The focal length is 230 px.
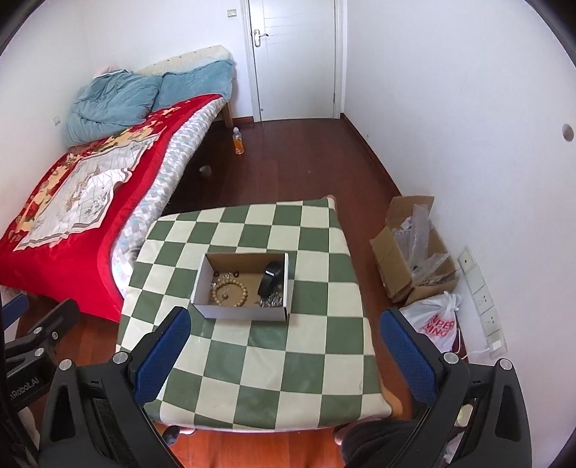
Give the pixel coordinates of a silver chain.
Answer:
[271, 300]

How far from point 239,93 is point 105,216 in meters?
1.924

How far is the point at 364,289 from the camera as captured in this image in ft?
3.031

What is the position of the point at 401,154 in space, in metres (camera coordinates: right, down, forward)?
(0.658, -0.470, 1.156)

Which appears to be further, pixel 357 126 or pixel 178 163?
pixel 357 126

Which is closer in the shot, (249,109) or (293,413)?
(293,413)

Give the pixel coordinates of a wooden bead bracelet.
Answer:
(229, 293)

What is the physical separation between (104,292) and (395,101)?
1.634 meters

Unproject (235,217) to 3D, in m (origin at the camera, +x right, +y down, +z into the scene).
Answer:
(-0.145, -0.046, 0.618)

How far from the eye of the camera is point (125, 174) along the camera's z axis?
0.742 meters

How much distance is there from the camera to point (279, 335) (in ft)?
1.325

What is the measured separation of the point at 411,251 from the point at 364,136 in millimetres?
1186

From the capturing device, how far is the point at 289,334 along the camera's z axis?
1.326ft

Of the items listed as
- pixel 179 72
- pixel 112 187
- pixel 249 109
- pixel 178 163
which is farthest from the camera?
pixel 249 109

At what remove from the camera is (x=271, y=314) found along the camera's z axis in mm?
394

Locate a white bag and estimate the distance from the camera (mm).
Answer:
(438, 323), 588 mm

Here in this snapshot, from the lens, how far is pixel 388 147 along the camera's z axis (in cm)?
131.1

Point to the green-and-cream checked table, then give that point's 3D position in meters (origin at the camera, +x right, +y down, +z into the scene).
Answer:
[272, 358], at (-0.029, 0.228, 0.372)

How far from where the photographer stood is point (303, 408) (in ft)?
1.007

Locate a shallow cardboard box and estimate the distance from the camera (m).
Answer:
[242,312], 0.392 m

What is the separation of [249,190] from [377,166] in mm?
917

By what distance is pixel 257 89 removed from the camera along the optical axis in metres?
1.923

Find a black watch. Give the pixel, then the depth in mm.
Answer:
(270, 279), 433 mm
